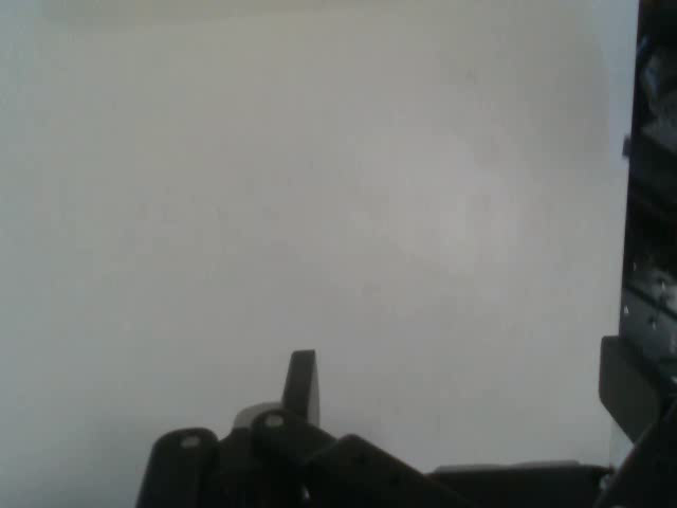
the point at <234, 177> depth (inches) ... 14
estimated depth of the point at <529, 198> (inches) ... 15
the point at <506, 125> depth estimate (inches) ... 15
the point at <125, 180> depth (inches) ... 13
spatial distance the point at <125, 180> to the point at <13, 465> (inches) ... 6
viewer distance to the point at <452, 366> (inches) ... 15
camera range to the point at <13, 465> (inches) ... 13
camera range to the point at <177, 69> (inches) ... 13
